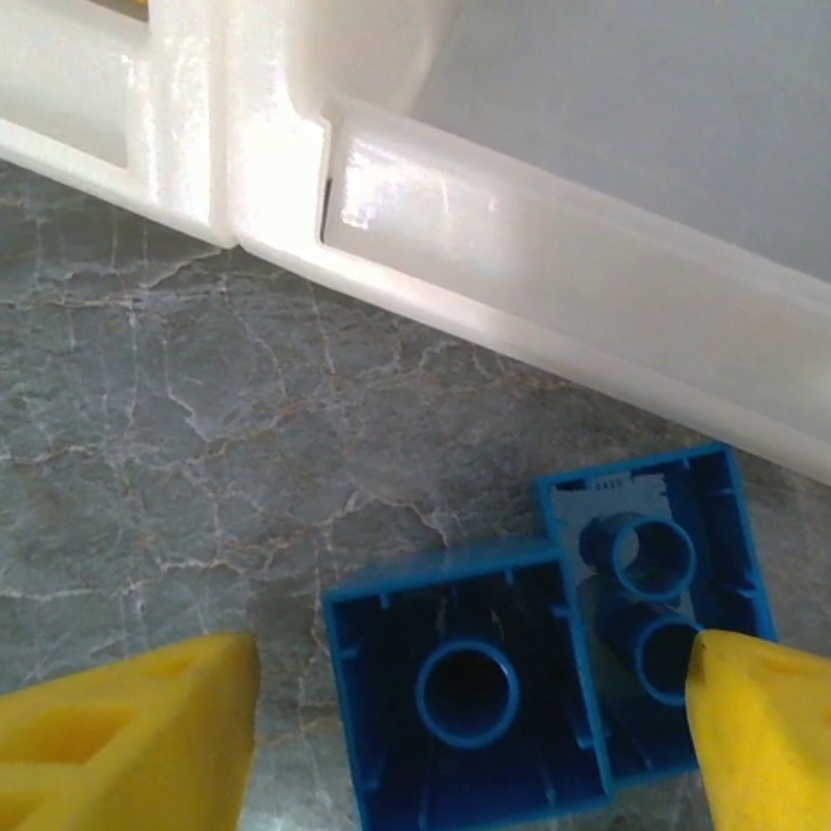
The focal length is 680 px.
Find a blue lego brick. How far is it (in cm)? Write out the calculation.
Position in the image: (468, 700)
Edge pixels: (344, 711), (589, 668)
Size in the image = √((589 - 344)² + (711 - 668)²) = 249 px
Actual size ≈ 3.4 cm
Distance from the camera = focal length · actual size / size in the image = 680 · 3.4 / 249 = 9.3 cm
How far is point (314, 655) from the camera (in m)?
0.125
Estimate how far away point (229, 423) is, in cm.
13.0
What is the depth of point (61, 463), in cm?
12.9
